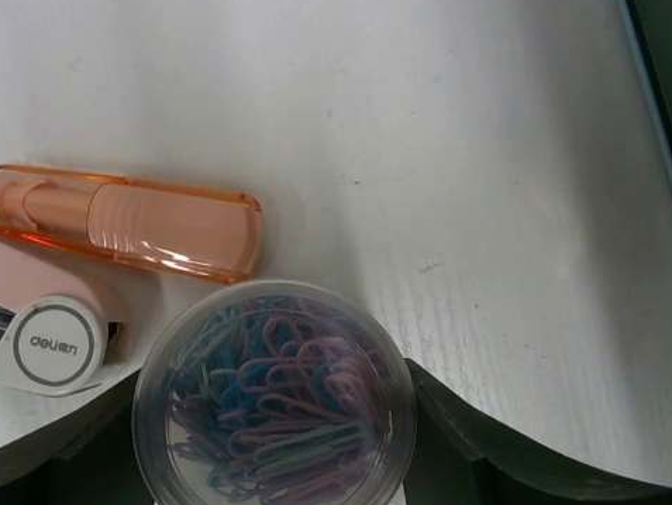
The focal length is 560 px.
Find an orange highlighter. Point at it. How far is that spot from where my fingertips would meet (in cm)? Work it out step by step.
Where the fingertips would meet: at (281, 373), depth ≈ 14.9 cm
Orange highlighter: at (116, 219), depth ≈ 15.8 cm
Ahead = object depth - fingertip depth = 15.8 - 14.9 = 0.9 cm
Right of the fingertips ≈ -4.7 cm
Down from the fingertips ≈ -4.3 cm
Total distance = √(ahead² + right² + down²) = √(0.9² + (-4.7)² + (-4.3)²) = 6.4 cm
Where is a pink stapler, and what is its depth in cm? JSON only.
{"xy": [3, 333], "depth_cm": 15.0}
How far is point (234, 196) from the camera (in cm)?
16.0
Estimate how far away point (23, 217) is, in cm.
15.9
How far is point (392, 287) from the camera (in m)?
0.169
